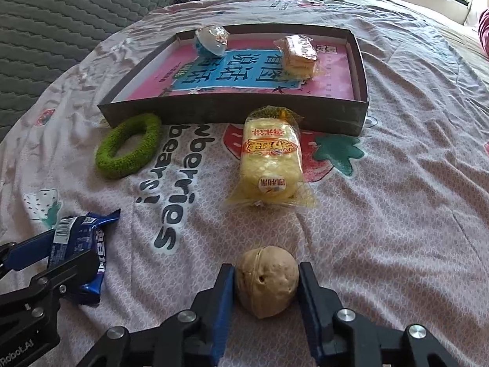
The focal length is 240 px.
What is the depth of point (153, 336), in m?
0.065
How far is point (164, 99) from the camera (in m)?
0.208
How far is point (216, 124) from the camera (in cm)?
22.4
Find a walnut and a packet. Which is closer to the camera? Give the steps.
Walnut: pixel (267, 281), depth ~ 10.5 cm
Packet: pixel (81, 248), depth ~ 12.6 cm
Comparison: 10.5 < 12.6
Closer: walnut
